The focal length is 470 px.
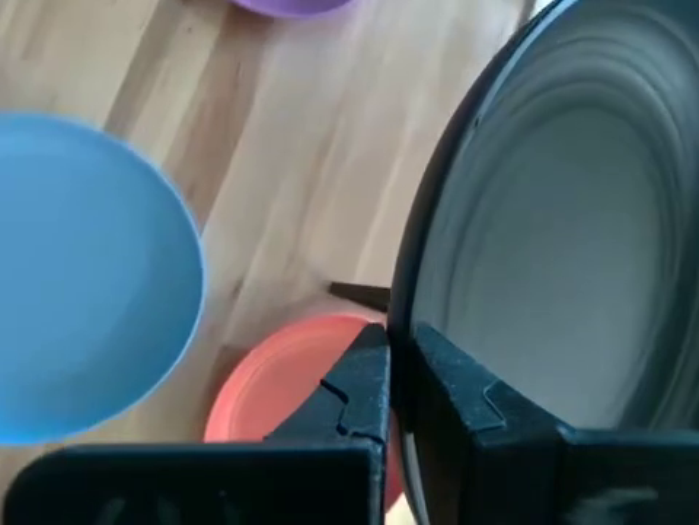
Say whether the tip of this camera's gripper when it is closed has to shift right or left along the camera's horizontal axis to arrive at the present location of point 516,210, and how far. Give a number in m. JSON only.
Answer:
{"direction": "right", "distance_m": 0.040}

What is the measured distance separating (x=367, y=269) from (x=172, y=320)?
17.3 cm

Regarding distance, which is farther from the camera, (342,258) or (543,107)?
(342,258)

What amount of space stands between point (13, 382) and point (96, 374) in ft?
0.16

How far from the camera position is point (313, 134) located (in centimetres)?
39.7

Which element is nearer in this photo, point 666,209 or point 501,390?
point 501,390

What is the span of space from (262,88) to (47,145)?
6.20 inches

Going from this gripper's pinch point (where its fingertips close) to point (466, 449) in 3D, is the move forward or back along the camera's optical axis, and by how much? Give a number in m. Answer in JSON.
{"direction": "back", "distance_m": 0.047}

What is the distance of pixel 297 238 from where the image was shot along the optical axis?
0.39 meters

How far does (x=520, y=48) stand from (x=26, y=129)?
308mm

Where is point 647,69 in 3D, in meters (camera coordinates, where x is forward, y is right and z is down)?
(0.150, 0.095, -0.062)

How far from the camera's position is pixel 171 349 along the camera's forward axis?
32.6cm

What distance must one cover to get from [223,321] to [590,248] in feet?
0.91

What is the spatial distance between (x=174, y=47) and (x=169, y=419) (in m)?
0.27

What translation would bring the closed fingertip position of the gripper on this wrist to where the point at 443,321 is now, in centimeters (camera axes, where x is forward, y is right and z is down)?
(2.5, 1.5, -0.2)

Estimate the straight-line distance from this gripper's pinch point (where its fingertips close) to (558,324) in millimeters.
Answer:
79

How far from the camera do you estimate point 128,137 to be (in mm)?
331

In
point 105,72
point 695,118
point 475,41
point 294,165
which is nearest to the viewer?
point 695,118

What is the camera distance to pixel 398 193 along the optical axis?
439 millimetres

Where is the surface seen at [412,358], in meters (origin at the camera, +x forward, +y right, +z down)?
(0.090, 0.012, 0.018)

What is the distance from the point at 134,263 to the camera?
1.102ft

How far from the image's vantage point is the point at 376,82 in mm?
423

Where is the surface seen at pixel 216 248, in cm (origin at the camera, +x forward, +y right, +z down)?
(36.3, -10.2, -1.1)

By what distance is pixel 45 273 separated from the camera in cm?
31.1

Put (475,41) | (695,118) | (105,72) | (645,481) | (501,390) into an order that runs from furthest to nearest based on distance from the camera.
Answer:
1. (475,41)
2. (105,72)
3. (695,118)
4. (501,390)
5. (645,481)

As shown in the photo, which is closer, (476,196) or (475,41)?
(476,196)

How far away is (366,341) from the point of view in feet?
0.31
